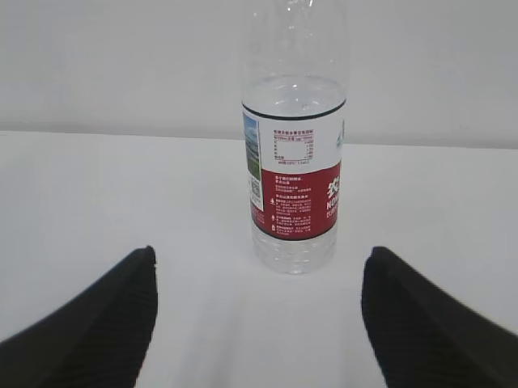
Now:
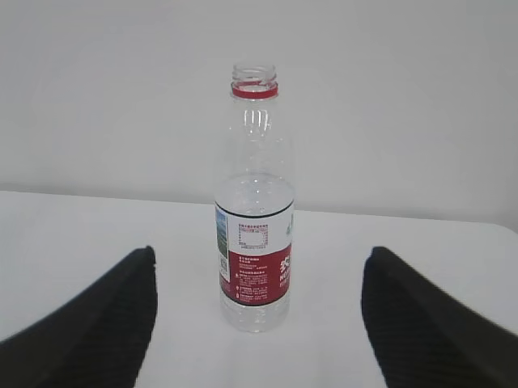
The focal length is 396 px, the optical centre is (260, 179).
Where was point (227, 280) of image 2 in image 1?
[260, 208]
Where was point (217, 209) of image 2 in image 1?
[245, 114]
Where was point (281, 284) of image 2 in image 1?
[328, 214]
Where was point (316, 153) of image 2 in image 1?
[365, 70]
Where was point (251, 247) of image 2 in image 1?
[290, 162]
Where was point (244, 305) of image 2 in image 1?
[282, 239]
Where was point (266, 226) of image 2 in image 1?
[311, 132]
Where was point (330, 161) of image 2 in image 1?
[382, 80]
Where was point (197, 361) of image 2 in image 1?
[226, 305]
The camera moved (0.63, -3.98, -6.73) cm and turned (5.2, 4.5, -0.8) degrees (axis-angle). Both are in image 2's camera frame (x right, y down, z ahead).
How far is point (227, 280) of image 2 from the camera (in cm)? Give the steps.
Match in image 1: (260, 208)
Lens distortion: small
With the camera's turn undone = (260, 208) rotated by (-5.2, -4.5, 0.8) degrees = (228, 244)
Parallax in y = 244 - 280 = -36 px
Pixels from centre = 244 - 179 = 65 px
Depth = (focal length × move down - pixels from centre × move ahead) / parallax = (396 × (-3.98) - 65 × (-6.73)) / (-36) = (-1576.08 - (-437.45)) / (-36) = -1138.63 / (-36) = 31.6 cm
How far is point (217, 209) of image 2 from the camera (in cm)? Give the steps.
Match in image 1: (245, 114)
Lens distortion: small
With the camera's turn undone = (245, 114) rotated by (-5.2, -4.5, 0.8) degrees = (215, 150)
Parallax in y = 150 - 209 = -59 px
Pixels from centre = 150 - 179 = -29 px
Depth = (focal length × move down - pixels from centre × move ahead) / parallax = (396 × (-3.98) - (-29) × (-6.73)) / (-59) = (-1576.08 - 195.17) / (-59) = -1771.25 / (-59) = 30.0 cm
